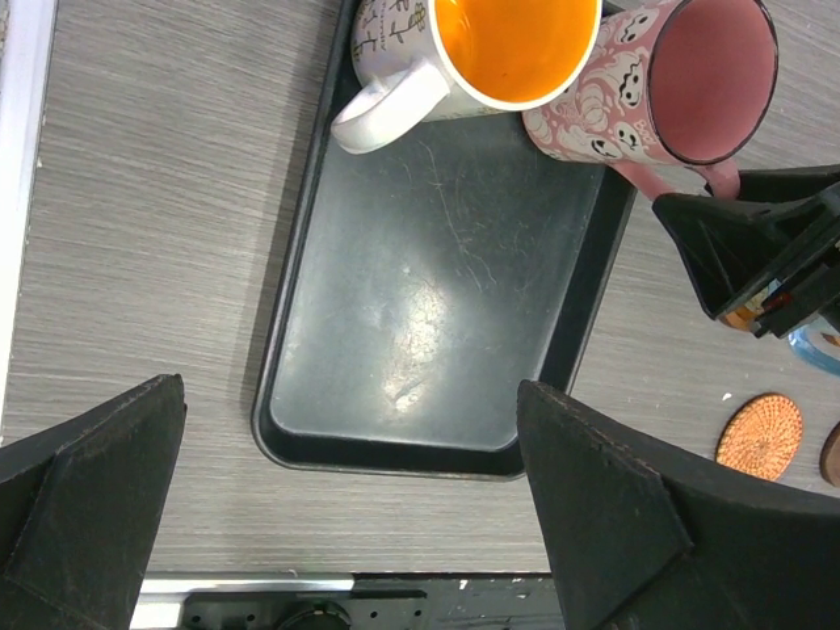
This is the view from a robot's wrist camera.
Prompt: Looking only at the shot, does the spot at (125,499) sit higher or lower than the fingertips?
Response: The spot at (125,499) is lower in the shot.

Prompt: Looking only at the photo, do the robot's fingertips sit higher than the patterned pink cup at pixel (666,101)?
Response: No.

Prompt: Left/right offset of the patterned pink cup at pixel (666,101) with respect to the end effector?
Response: Best guess: 17.7 centimeters right.

